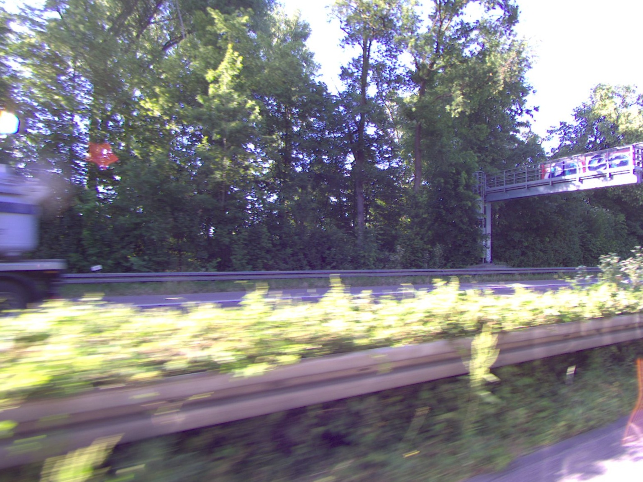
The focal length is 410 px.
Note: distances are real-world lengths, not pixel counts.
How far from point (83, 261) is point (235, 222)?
1009 cm

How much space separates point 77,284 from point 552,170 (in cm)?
2672

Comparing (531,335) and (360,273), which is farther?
(360,273)

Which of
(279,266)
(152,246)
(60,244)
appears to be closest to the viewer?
(60,244)

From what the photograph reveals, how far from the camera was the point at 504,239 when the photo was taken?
31537 mm

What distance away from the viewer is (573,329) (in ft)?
14.6

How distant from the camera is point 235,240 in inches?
768

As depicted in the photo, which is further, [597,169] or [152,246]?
[597,169]

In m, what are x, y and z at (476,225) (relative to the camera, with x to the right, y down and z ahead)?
(10.37, -0.99, 27.81)

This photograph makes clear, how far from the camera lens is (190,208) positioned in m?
18.5

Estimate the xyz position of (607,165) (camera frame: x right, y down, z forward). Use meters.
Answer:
(15.57, -3.95, 22.69)

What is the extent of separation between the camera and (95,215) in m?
9.62

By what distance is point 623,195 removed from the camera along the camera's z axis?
3955 cm

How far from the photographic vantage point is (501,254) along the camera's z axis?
31.4 metres

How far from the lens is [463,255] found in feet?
93.1

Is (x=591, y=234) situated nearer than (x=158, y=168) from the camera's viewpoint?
No

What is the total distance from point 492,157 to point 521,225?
696 cm

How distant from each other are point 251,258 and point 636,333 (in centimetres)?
1652

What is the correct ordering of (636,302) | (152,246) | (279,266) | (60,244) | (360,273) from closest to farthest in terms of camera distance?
(636,302) < (60,244) < (152,246) < (360,273) < (279,266)

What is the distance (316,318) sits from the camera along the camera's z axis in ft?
10.9

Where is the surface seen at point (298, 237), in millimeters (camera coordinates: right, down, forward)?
(-1206, -181, 21839)

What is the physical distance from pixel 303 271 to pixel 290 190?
921 centimetres

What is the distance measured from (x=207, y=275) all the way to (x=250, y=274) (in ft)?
5.97
